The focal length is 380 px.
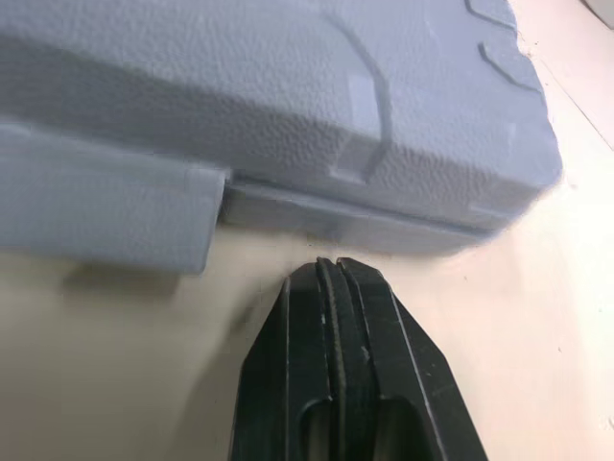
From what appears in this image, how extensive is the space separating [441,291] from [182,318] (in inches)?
2.84

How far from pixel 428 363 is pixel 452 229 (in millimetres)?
47

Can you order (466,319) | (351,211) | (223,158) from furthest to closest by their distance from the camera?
(466,319) → (351,211) → (223,158)

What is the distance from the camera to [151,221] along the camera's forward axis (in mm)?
61

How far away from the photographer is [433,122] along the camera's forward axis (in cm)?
7.1

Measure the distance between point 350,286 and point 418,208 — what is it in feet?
0.09

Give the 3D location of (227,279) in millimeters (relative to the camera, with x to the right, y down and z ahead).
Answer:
(-19, 11, 90)

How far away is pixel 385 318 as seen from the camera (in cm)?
6.6

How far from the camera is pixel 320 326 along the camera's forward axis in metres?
0.07

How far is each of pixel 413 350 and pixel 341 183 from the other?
0.03 m

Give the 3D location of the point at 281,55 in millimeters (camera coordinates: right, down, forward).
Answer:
(-4, -29, 60)

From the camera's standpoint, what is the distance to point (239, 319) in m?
0.09

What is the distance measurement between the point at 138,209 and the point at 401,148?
0.148ft

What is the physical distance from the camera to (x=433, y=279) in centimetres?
11.1

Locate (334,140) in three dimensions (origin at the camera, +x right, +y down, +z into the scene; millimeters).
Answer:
(5, -15, 62)

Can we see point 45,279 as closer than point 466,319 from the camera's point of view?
Yes

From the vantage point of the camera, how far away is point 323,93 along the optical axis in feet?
0.20

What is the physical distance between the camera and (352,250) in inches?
4.09

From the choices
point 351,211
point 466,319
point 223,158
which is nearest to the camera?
point 223,158

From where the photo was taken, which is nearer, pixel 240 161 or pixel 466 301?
pixel 240 161

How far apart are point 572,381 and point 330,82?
11.7 cm

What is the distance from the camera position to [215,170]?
0.210 feet
